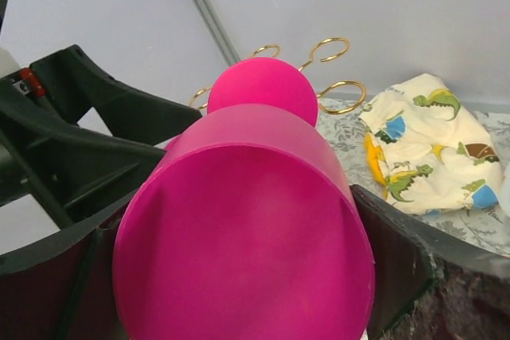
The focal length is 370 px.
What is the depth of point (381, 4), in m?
0.69
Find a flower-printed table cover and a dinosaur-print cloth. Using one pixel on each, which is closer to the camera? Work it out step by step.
Flower-printed table cover: pixel (487, 229), depth ~ 52.4 cm
Dinosaur-print cloth: pixel (432, 156), depth ~ 60.0 cm
Compare the depths: 52.4 < 60.0
Answer: flower-printed table cover
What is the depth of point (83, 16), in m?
0.79
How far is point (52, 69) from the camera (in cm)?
26.5
